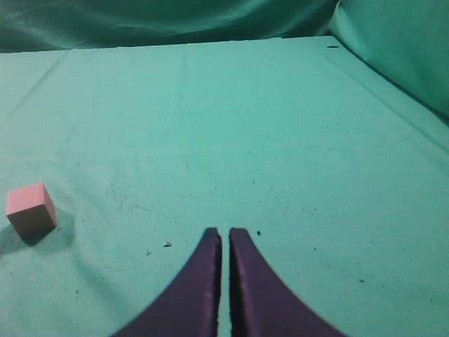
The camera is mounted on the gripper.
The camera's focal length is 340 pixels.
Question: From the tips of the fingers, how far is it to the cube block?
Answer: 23.8 cm.

